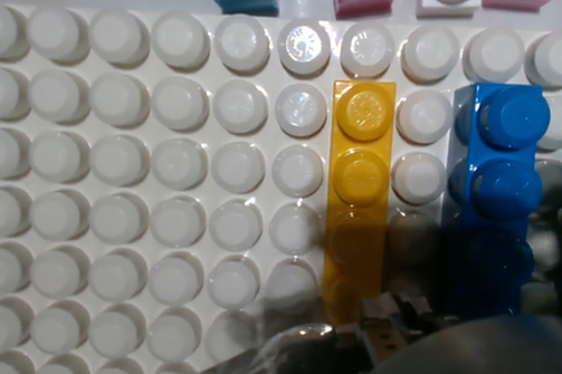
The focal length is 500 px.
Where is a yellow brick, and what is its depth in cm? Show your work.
Location: (363, 98)
Edges: (327, 200), (386, 204)
Apparent size = √((386 - 327)² + (204 - 200)²) = 59 px
Physical size ≈ 3.0 cm
Distance from the camera = focal length · physical size / apparent size = 500 · 3.0 / 59 = 25.4 cm
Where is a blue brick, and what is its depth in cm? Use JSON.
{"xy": [493, 201], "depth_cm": 22.5}
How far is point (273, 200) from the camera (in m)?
0.278
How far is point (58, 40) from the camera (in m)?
0.254
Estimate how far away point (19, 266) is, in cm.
27.3
